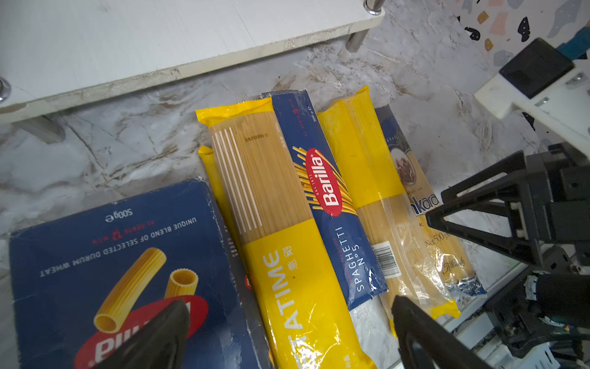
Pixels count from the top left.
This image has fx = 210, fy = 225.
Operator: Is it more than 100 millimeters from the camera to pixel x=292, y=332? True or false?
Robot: true
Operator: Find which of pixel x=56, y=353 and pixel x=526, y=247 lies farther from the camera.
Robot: pixel x=526, y=247
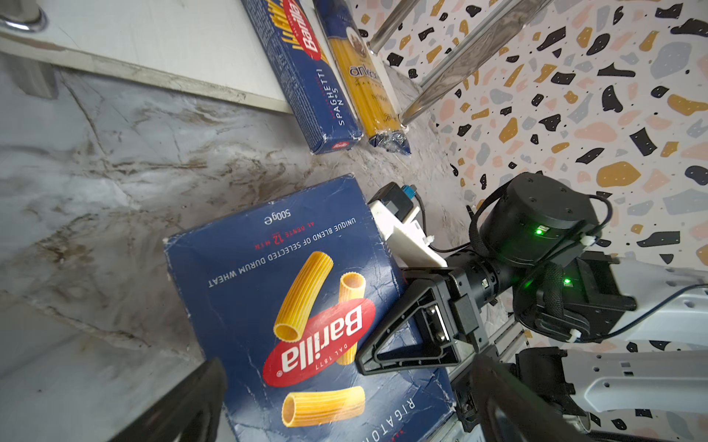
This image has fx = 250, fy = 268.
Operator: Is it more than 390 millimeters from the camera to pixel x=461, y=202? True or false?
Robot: true
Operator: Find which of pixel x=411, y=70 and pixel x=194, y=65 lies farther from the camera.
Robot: pixel x=411, y=70
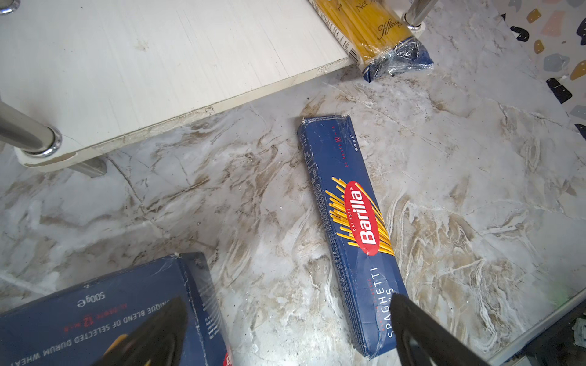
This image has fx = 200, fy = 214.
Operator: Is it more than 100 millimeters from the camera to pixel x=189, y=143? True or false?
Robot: true
